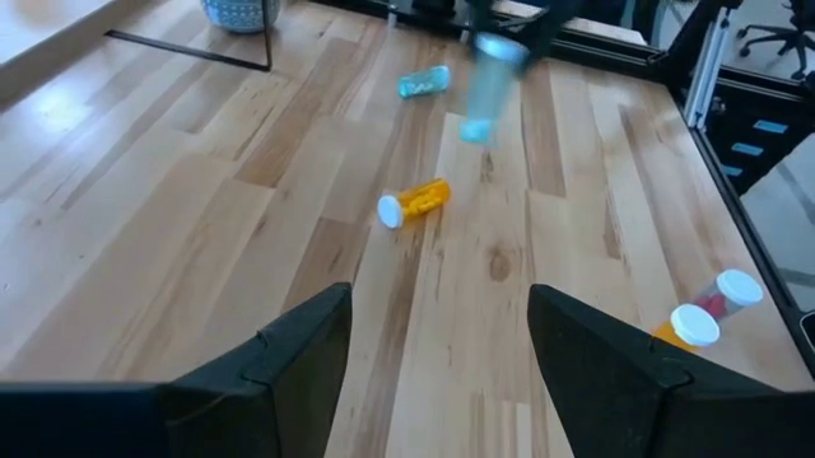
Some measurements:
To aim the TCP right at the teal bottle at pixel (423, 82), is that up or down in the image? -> Nudge it up.
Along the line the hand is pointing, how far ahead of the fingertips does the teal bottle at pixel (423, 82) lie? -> Around 413 millimeters forward.
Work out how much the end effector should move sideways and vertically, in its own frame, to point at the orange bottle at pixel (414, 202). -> You'd move 8 millimeters to the left and 40 millimeters down.
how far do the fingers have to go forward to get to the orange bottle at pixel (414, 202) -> Looks like 240 millimeters.
